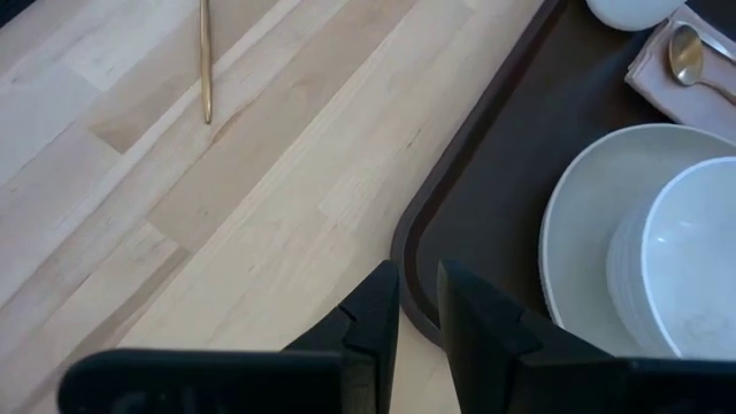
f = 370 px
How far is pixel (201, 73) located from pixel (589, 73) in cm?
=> 33.7 cm.
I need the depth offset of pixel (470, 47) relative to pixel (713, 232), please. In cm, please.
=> 6.3 cm.
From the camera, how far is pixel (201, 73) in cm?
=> 30.2 cm.
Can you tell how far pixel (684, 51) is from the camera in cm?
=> 32.8 cm.
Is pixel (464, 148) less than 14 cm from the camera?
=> Nope.
